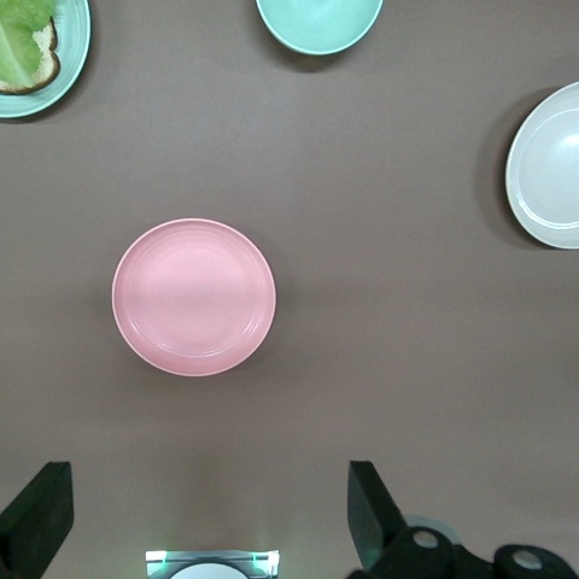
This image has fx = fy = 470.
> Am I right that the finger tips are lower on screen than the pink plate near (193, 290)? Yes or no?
Yes
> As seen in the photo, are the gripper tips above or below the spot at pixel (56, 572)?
Above
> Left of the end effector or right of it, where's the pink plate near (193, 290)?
Left
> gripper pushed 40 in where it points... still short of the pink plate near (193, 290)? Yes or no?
No
